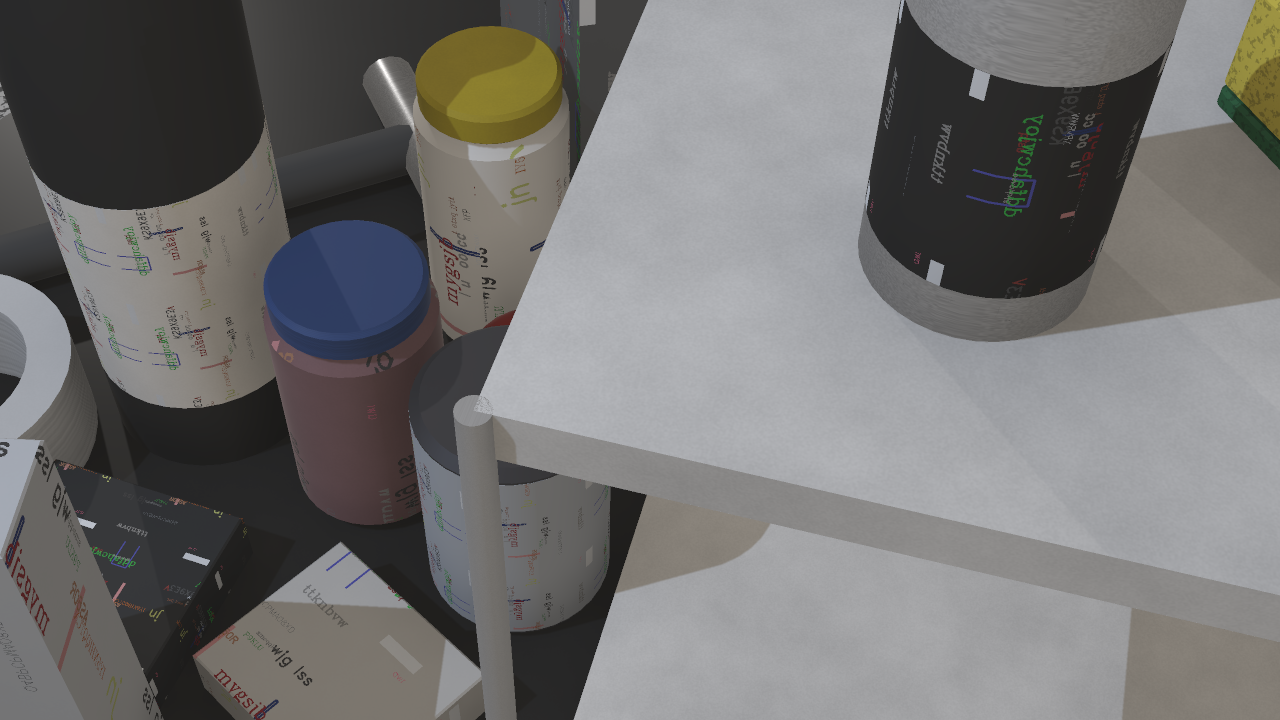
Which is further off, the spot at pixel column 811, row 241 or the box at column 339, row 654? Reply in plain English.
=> The box at column 339, row 654 is deeper.
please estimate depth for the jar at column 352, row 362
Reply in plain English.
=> 607mm, roughly.
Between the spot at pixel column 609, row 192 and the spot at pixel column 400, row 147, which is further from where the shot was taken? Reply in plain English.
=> The spot at pixel column 400, row 147 is further away.
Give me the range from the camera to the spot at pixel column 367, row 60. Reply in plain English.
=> I'd say 880mm.
